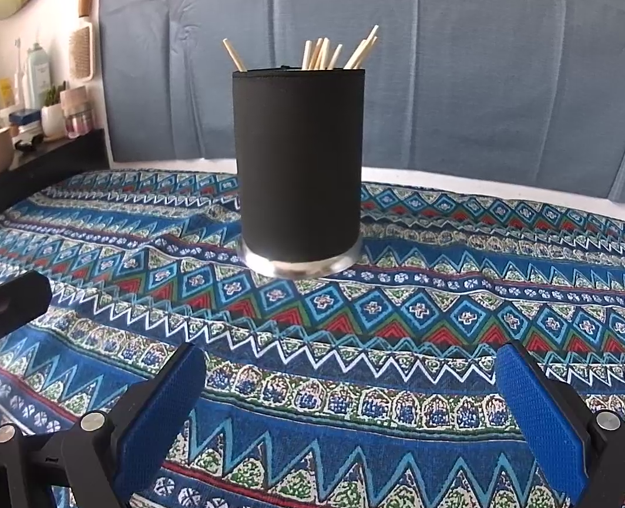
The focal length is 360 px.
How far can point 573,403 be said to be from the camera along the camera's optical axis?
0.214ft

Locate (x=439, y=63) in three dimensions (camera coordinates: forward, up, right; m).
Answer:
(0.417, 0.257, 0.166)

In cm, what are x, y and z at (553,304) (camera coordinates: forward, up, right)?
(25.3, -4.4, 20.1)

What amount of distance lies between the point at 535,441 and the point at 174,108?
2.125 feet

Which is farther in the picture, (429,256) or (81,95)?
(81,95)

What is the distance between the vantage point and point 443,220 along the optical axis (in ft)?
1.269

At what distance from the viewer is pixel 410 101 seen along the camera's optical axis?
45.5 cm

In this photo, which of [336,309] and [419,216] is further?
[419,216]

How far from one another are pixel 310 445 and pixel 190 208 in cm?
33.6

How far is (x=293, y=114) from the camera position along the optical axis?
0.795ft

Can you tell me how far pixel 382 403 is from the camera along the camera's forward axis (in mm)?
190

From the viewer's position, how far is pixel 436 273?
11.71 inches

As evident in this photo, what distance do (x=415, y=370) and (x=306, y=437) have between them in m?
0.079

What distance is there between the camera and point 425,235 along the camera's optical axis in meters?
0.363

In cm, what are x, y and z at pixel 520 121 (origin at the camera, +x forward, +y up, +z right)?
(42.1, 18.7, 28.8)

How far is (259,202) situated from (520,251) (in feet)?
0.864

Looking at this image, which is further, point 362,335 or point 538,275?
point 538,275

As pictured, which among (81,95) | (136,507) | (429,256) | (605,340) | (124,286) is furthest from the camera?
(81,95)

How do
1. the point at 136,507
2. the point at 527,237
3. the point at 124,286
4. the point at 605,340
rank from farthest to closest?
the point at 527,237
the point at 124,286
the point at 605,340
the point at 136,507

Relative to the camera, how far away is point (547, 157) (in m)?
0.433

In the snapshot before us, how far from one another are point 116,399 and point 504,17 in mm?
577

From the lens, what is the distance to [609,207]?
426 mm

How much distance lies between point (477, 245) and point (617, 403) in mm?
216
